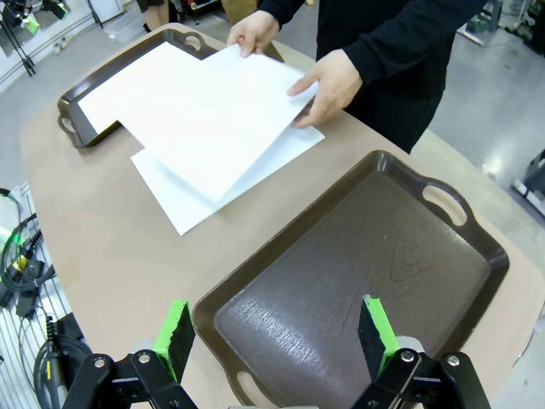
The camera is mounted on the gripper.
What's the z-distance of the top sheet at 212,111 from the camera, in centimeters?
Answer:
Somewhere near 47.8 centimeters.
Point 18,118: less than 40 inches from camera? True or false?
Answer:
False.
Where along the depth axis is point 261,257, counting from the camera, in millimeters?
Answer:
407 millimeters from the camera.
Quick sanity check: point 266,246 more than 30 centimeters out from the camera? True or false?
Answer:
True.
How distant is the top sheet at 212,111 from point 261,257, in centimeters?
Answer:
I'd say 25.2 centimeters.
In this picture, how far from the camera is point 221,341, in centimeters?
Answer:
Roughly 36.9 centimeters.
